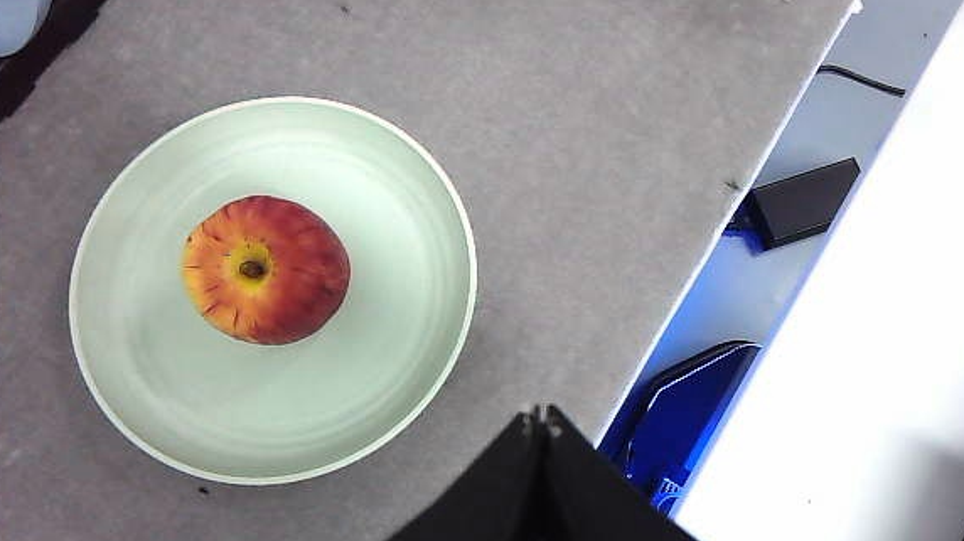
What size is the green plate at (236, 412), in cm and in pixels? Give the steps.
True size ≈ 20.0 cm
Edges: (71, 290), (474, 290)
Size in the image = 474 - 71 = 403 px
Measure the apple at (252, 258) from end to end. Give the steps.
True size ≈ 7.2 cm
Edges: (211, 216), (320, 326)
Size in the image = √((320 - 211)² + (326 - 216)²) = 155 px
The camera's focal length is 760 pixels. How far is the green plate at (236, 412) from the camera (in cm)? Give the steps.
Depth = focal length · true size / size in the image = 760 · 20.0 / 403 = 37.7 cm
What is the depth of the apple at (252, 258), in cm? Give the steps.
Depth = focal length · true size / size in the image = 760 · 7.2 / 155 = 35.3 cm
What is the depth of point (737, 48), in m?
0.458
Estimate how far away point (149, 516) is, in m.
0.379
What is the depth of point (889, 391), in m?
0.406
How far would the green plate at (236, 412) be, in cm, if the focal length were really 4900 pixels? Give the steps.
Depth = focal length · true size / size in the image = 4900 · 20.0 / 403 = 243.2 cm
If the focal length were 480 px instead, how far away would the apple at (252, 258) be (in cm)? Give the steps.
Depth = focal length · true size / size in the image = 480 · 7.2 / 155 = 22.3 cm
